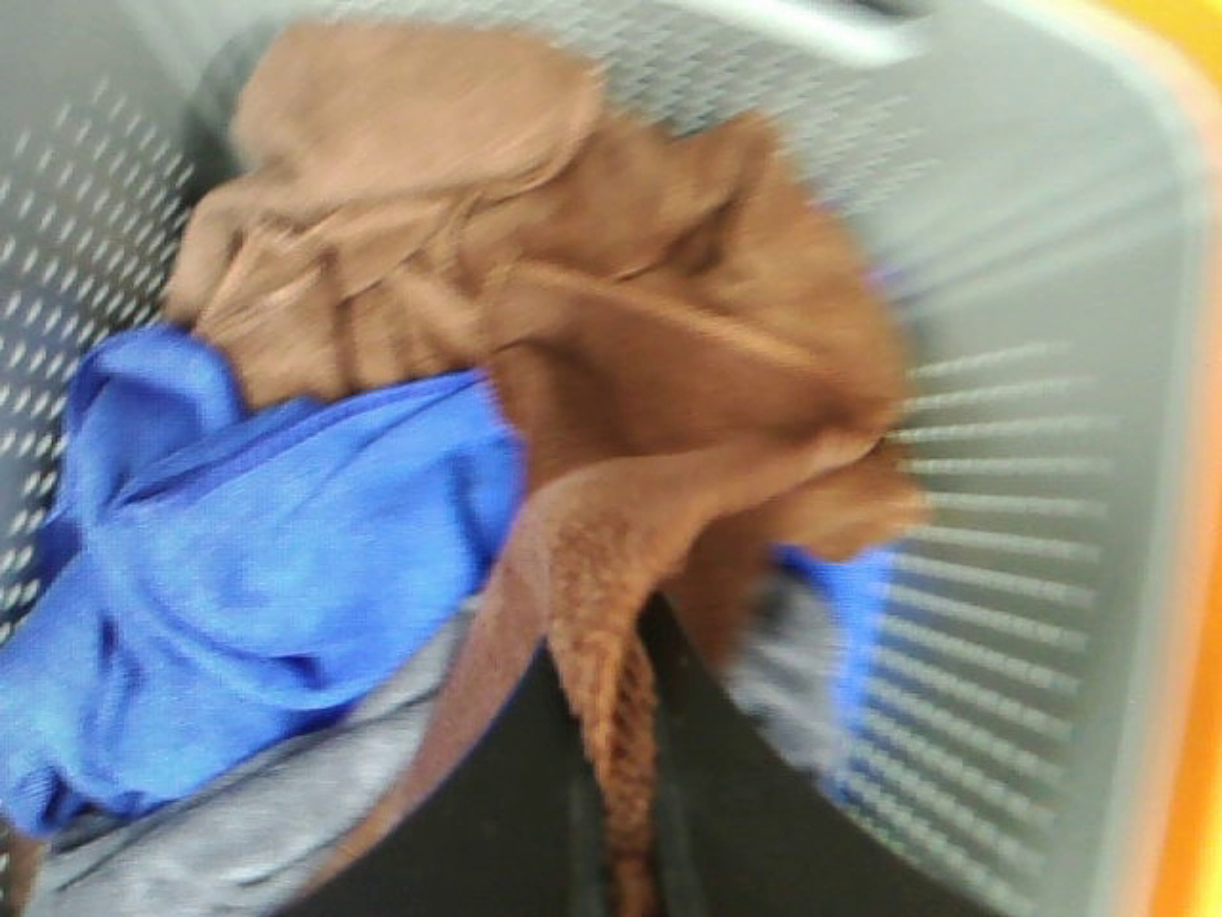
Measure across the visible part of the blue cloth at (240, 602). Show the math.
Actual size ≈ 10.5 cm
Opposite edges: (44, 573), (435, 632)
Size in pixels = √((435 − 44)² + (632 − 573)²) = 395 px
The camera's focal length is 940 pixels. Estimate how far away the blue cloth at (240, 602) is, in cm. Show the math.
Distance from the camera = focal length × actual size ÷ size in pixels = 940 × 10.5 ÷ 395 = 25.0 cm
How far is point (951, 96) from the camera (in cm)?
23.1
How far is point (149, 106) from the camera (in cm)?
25.4
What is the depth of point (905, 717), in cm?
27.7
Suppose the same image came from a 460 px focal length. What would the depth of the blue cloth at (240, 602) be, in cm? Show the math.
Distance from the camera = focal length × actual size ÷ size in pixels = 460 × 10.5 ÷ 395 = 12.2 cm
